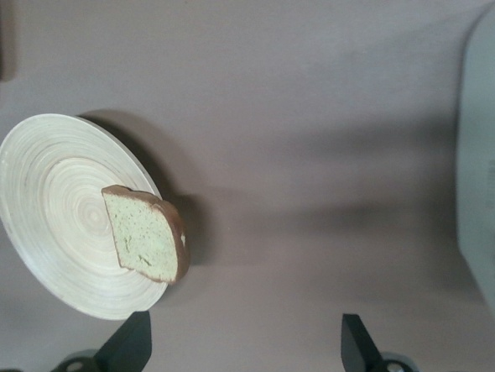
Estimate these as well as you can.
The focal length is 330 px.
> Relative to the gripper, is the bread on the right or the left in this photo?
left
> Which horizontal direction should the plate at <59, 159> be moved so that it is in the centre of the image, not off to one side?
right
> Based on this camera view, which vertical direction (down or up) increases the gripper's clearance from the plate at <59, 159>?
down
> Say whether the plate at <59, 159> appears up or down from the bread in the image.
up
